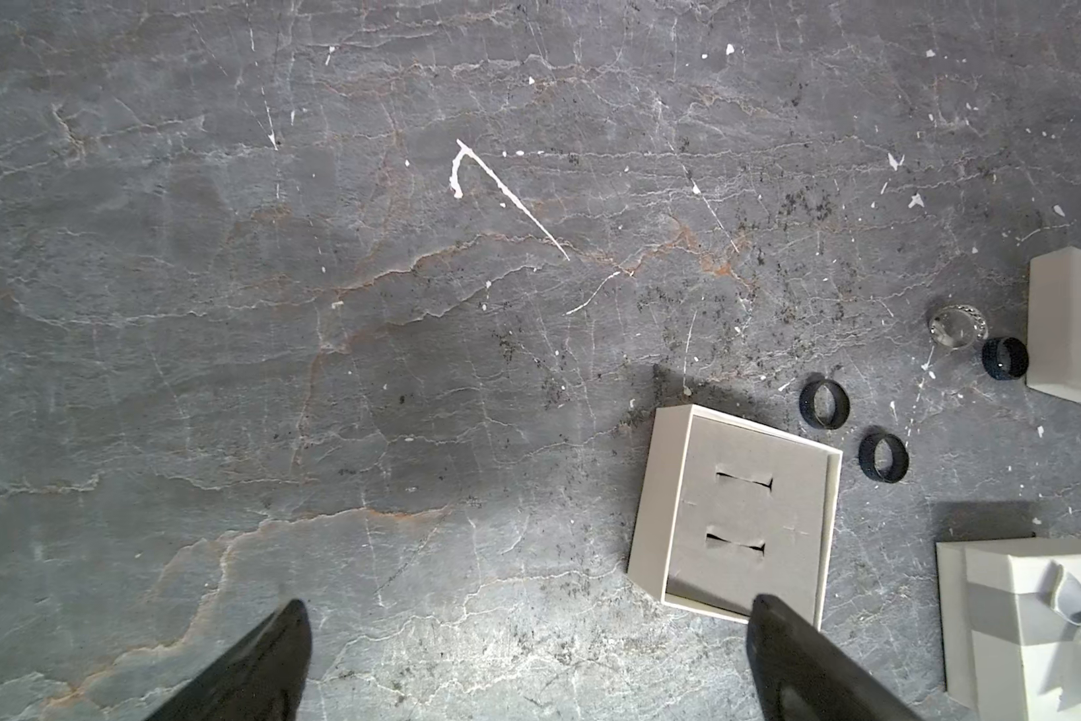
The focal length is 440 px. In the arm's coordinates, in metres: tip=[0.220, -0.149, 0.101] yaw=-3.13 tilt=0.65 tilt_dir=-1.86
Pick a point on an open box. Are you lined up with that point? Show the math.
Open box: at (735, 510)
Going straight down, the gripper lands at: (482, 542)
Offset right in the image ≈ 0.102 m
Offset up in the image ≈ 0.012 m
Image right, in the arm's axes = (cos(yaw), sin(yaw)) = (cos(-3.13), sin(-3.13)) = (-1.000, -0.012)
Image up, in the arm's axes = (-sin(yaw), cos(yaw)) = (0.012, -1.000)
Move = offset right × image right + offset up × image up = 0.102 × (-1.000, -0.012) + 0.012 × (0.012, -1.000) = (-0.102, -0.013) m
Target = tip + move = (0.220, -0.149) + (-0.102, -0.013) = (0.118, -0.162) m
Length of the move = √((-0.102)² + (-0.013)²) = 0.103 m
Lined up (within 0.02 m)? 0.103 ≥ 0.02, so no
